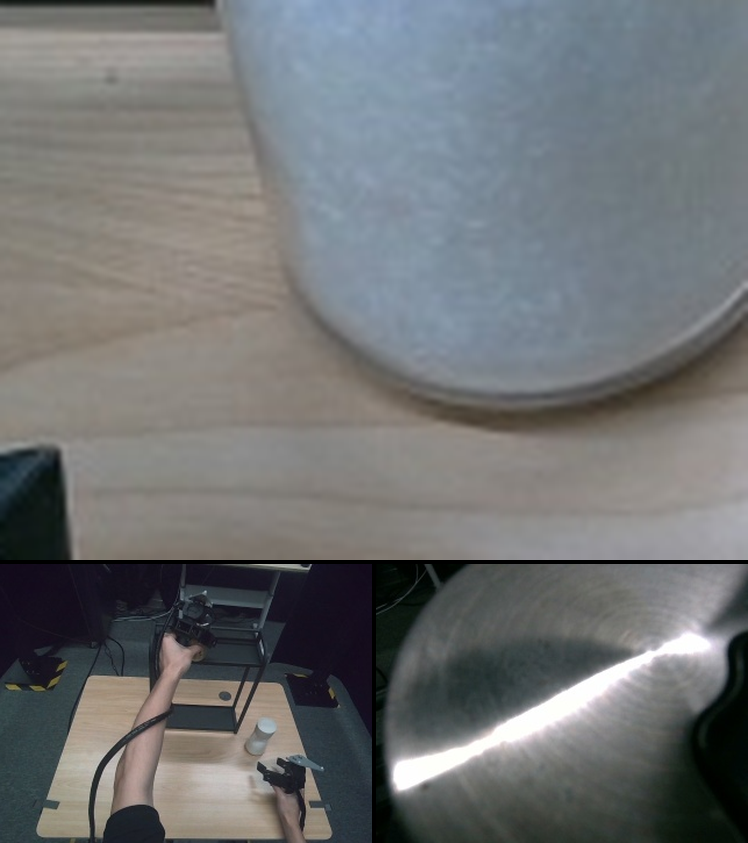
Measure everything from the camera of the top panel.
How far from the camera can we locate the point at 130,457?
7.09 inches

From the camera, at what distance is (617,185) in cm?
14.5

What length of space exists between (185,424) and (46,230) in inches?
2.33

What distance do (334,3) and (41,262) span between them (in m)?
0.099

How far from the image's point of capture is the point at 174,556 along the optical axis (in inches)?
6.49

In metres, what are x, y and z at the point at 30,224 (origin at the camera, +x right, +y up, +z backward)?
(-0.062, 0.009, -0.225)

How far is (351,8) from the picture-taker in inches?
5.42

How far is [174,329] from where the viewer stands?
0.650 feet

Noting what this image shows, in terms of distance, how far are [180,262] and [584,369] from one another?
8.2 cm

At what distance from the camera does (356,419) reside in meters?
0.177

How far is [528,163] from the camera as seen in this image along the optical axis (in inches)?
5.59

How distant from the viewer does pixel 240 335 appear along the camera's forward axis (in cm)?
19.5

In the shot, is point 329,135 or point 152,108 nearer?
point 329,135

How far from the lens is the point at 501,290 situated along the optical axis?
0.499ft

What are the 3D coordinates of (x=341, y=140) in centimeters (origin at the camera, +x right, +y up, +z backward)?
(-0.4, 1.6, -14.8)

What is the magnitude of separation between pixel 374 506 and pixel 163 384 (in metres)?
0.044

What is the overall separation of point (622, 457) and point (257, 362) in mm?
60

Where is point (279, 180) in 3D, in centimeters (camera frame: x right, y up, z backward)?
(-1.2, 1.3, -16.3)

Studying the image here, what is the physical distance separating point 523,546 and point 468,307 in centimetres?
3.2
